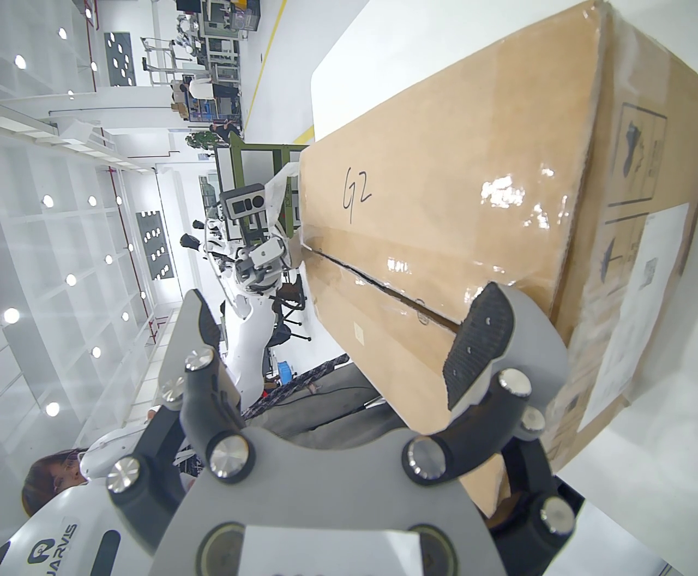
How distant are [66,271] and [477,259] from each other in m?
6.262

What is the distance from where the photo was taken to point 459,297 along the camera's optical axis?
0.433 ft

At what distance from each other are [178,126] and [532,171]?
6.539m

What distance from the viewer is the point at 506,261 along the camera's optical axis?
0.103m

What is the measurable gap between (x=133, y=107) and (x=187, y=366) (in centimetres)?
662.3

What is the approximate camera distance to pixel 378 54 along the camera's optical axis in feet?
1.258

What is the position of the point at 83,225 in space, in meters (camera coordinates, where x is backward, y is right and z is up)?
(-4.735, -4.889, 1.069)

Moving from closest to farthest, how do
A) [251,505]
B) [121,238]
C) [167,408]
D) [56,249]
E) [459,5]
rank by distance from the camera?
[251,505] < [167,408] < [459,5] < [56,249] < [121,238]

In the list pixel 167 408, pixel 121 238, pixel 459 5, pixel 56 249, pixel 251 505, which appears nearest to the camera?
pixel 251 505

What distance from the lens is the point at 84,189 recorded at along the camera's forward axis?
4841mm

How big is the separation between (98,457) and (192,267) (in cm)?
630.8

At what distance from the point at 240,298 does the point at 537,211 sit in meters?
0.398

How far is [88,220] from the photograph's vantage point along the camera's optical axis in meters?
4.869

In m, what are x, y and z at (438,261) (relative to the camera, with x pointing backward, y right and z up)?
(-0.141, 0.054, 0.010)

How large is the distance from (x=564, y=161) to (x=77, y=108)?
683.3 centimetres

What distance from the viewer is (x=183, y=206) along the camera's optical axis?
5841 millimetres

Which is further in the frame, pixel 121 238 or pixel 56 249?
pixel 121 238

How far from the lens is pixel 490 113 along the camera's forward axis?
3.84 inches

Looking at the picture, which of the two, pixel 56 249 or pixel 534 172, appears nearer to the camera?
pixel 534 172

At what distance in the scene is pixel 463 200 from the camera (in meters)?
0.118

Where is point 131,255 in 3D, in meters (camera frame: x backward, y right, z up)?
(-5.838, -4.763, 0.574)

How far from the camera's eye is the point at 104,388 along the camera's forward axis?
14.891 ft
